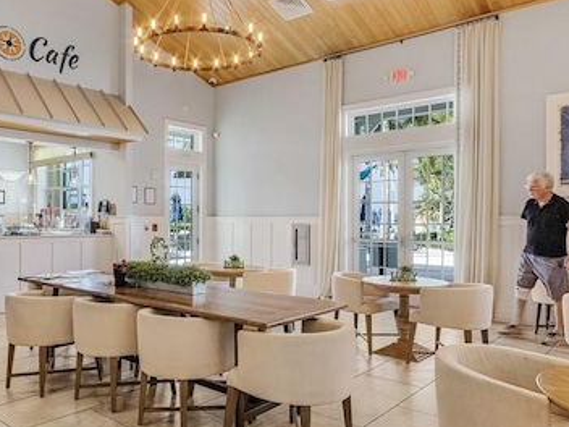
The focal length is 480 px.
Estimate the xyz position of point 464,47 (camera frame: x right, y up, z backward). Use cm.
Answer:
(231, 217, -671)

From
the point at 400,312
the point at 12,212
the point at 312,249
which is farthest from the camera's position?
the point at 12,212

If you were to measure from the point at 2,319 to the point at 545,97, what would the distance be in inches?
286

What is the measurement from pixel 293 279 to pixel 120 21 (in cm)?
535

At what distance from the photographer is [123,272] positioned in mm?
3708

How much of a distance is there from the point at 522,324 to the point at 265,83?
552 centimetres

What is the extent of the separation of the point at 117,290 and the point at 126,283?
16 centimetres

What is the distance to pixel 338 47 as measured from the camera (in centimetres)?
771

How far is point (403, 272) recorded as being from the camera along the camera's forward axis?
192 inches

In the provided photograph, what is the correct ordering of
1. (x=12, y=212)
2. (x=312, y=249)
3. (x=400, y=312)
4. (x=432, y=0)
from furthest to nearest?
(x=12, y=212) > (x=312, y=249) > (x=432, y=0) > (x=400, y=312)

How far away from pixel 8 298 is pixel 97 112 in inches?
168

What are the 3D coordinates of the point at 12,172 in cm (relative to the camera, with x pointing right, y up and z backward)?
(-584, 89, -956)

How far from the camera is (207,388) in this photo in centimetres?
369

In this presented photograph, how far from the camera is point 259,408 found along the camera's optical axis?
304cm

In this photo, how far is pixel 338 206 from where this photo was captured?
303 inches

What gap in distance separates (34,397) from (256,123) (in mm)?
6438

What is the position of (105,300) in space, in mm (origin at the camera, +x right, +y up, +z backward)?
(-1376, -665, -3495)

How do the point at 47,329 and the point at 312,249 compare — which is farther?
the point at 312,249

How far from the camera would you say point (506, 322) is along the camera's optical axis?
20.7 feet

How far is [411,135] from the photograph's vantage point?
7208mm

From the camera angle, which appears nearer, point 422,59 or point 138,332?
point 138,332

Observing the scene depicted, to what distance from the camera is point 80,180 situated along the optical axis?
875 cm
